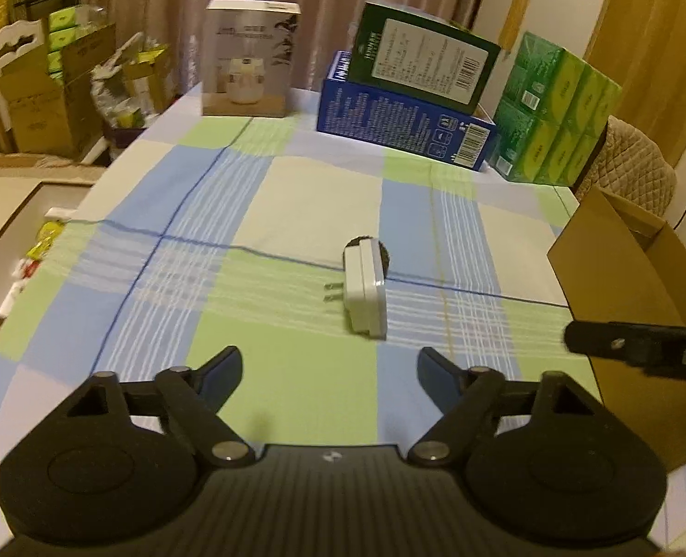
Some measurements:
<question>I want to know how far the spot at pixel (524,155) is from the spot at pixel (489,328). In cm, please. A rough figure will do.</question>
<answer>Roughly 36 centimeters.</answer>
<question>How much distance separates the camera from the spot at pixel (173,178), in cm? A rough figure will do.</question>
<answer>Roughly 36 centimeters from the viewpoint.</answer>
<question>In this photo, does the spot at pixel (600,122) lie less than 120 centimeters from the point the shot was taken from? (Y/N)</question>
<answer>Y</answer>
